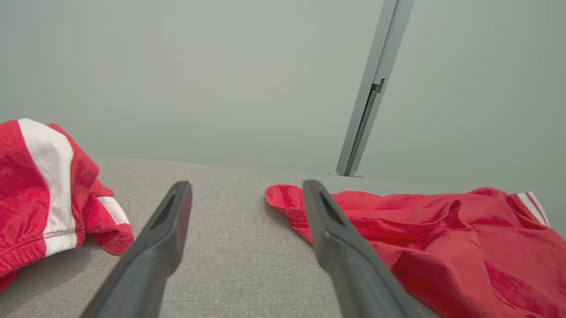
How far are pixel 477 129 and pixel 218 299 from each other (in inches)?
33.26

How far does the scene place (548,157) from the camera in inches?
34.59

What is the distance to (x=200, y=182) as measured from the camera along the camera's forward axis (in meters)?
0.393

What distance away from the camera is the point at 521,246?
1.094ft

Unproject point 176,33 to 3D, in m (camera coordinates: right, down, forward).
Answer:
(-0.227, -0.268, 0.577)

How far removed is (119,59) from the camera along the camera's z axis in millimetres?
573

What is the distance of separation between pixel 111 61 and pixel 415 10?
2.274 feet

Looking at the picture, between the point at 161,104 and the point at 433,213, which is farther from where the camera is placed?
the point at 161,104

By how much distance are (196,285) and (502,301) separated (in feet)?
0.861

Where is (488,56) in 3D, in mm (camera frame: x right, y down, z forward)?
(506, -254, 725)

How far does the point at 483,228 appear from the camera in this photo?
14.04 inches

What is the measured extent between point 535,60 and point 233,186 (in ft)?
2.758

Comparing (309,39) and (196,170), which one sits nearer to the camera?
(196,170)

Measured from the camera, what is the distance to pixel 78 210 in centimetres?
21.9

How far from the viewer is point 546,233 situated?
34.9cm

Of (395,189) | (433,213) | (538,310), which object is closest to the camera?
(538,310)

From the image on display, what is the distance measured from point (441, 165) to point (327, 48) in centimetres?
48.1

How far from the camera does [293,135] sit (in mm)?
735

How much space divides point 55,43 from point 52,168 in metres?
0.502

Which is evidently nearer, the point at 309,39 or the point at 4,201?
the point at 4,201

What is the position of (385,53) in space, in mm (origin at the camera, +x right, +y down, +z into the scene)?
(245, -251, 694)

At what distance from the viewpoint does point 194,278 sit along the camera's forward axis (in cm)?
23.9

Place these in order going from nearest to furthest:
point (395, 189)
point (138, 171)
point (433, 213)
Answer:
point (433, 213)
point (138, 171)
point (395, 189)
